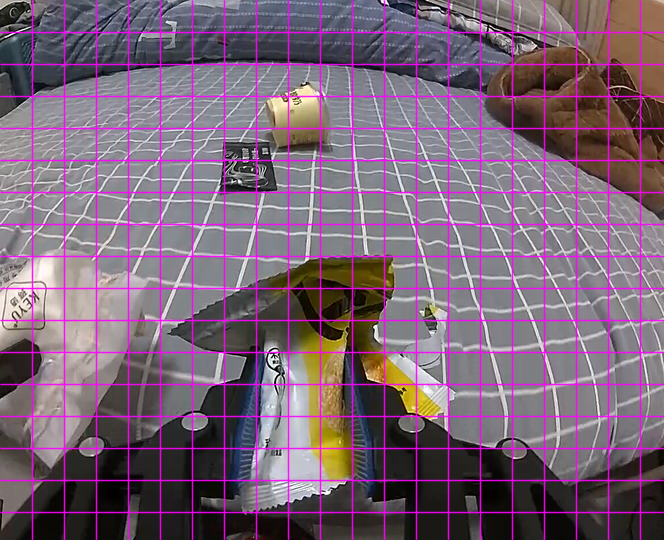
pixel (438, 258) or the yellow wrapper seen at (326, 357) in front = yellow wrapper seen at (326, 357)
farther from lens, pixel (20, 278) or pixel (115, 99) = pixel (115, 99)
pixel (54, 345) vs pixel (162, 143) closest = pixel (54, 345)
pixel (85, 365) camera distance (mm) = 121
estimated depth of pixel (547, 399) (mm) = 209
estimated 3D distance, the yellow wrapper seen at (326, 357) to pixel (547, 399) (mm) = 206
